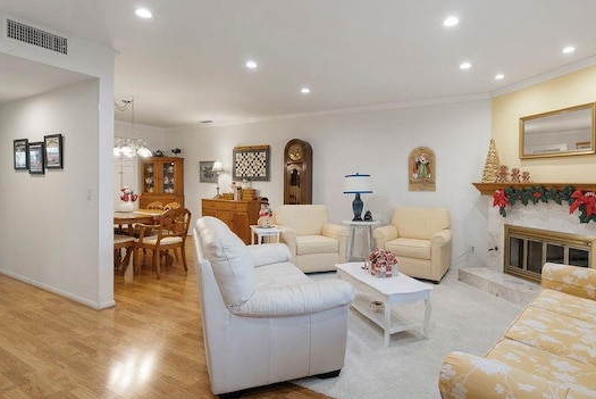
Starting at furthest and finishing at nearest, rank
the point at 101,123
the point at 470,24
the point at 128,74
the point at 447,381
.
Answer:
1. the point at 128,74
2. the point at 101,123
3. the point at 470,24
4. the point at 447,381

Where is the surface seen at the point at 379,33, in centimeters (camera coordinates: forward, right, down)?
(281, 70, -141)

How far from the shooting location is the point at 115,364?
239 cm

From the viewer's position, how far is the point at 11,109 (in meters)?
4.35

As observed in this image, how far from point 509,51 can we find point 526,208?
6.10ft

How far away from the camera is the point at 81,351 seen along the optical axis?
2.56m

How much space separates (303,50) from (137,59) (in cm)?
174

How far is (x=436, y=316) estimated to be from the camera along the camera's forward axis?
3.12 metres

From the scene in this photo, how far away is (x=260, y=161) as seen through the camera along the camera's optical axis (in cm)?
665

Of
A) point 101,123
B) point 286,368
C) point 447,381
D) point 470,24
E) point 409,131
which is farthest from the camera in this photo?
point 409,131

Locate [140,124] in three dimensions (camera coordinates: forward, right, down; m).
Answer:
(7.57, -3.44, -1.65)

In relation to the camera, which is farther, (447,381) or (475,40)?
(475,40)

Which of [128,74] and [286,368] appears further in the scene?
[128,74]

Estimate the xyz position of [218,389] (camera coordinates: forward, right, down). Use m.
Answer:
(1.92, -0.43, 1.04)

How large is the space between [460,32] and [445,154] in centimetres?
241

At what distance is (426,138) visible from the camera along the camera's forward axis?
502 cm

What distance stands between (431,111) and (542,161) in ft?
5.44

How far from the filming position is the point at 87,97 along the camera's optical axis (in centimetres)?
337

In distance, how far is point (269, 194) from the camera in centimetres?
663

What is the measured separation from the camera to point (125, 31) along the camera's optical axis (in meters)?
2.89

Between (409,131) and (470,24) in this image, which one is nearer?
(470,24)

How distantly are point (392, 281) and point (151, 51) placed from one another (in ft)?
10.2

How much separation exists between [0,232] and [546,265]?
606cm
